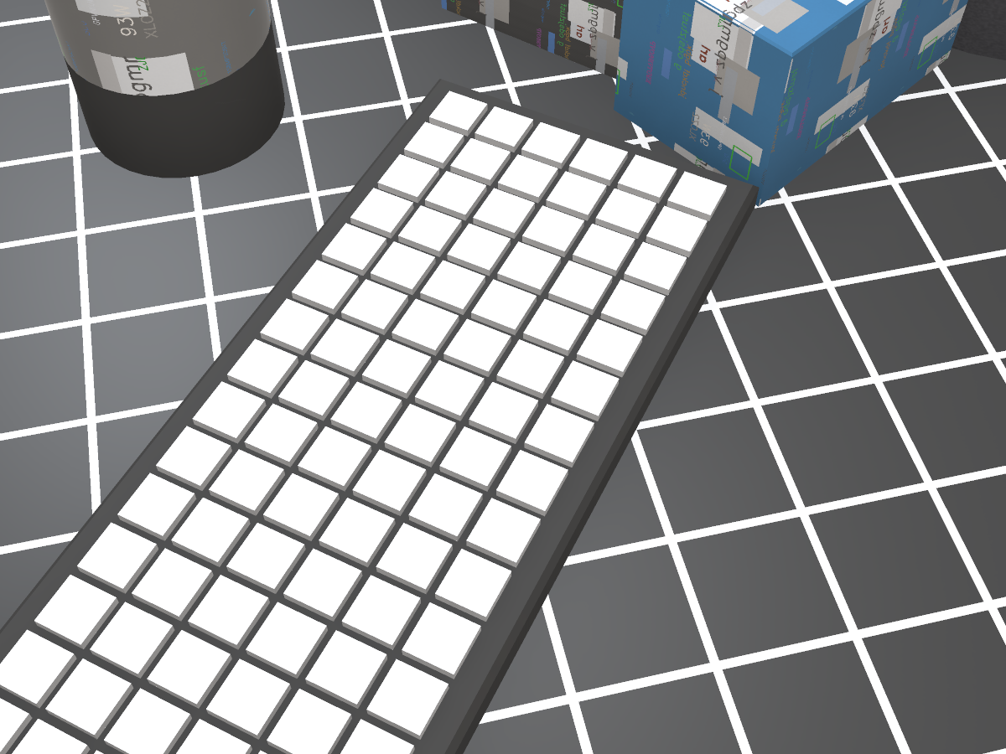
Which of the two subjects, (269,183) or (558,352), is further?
(269,183)

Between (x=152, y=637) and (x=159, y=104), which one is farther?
(x=159, y=104)

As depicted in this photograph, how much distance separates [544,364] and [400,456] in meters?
0.055

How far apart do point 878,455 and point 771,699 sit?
0.303 ft

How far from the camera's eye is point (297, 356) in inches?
16.49

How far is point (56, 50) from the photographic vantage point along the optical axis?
20.86 inches

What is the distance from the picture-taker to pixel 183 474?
1.275 ft

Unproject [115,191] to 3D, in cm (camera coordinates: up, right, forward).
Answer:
(6.9, -14.3, 48.2)

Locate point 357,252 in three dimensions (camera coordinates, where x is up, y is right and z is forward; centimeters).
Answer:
(4.2, -4.9, 44.2)

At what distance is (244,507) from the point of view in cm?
38.3

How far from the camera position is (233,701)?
346 mm

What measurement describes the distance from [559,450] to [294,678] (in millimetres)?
103

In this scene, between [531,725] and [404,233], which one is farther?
[404,233]

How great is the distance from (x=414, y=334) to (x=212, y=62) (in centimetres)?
12.4

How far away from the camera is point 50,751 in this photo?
0.338 metres

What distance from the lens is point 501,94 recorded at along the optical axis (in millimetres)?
515

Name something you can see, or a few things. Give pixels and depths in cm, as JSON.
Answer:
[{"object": "keyboard", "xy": [381, 455], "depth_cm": 39.3}]

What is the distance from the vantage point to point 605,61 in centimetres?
51.5
